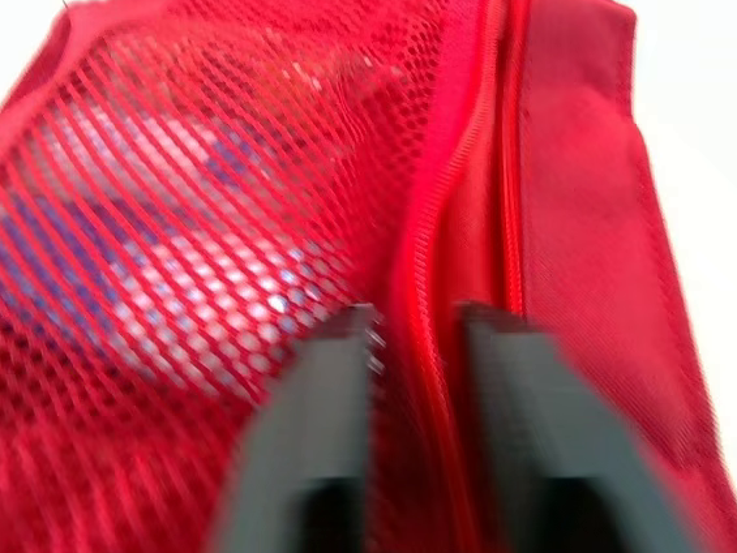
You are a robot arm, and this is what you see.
[INFO] distant one of point (x=664, y=394), point (x=532, y=94): point (x=532, y=94)
[INFO] lens-to-point (x=39, y=500) distance (inches): 3
[INFO] estimated depth of point (x=624, y=154) (inches): 5
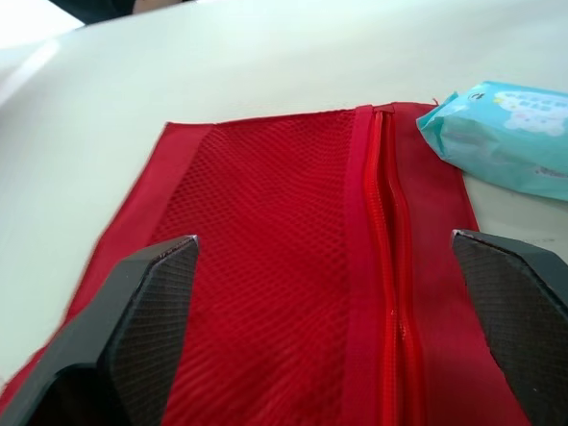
[INFO] distant one of point (x=263, y=160), point (x=506, y=123): point (x=263, y=160)
[INFO] lens-to-point (x=227, y=137) distance (inches): 10
[INFO] estimated depth of point (x=419, y=253) (inches): 6
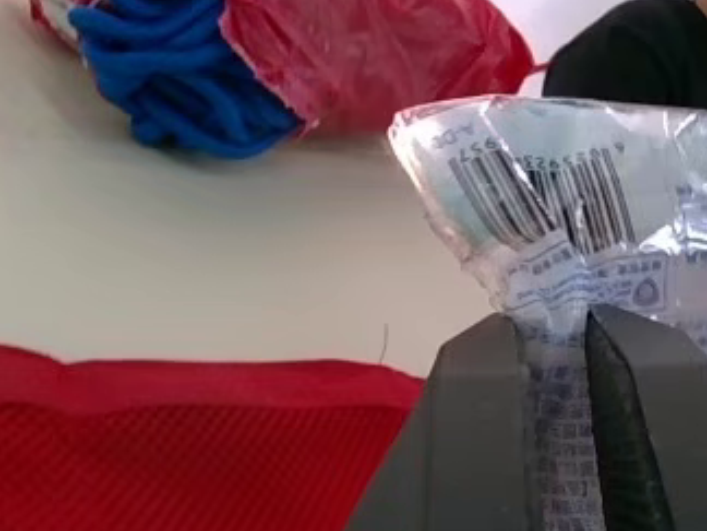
[INFO] distant one of point (x=249, y=12), point (x=502, y=160): point (x=249, y=12)
[INFO] lens-to-point (x=190, y=178) distance (inches): 18
[INFO] estimated depth of point (x=112, y=55) (inches): 17
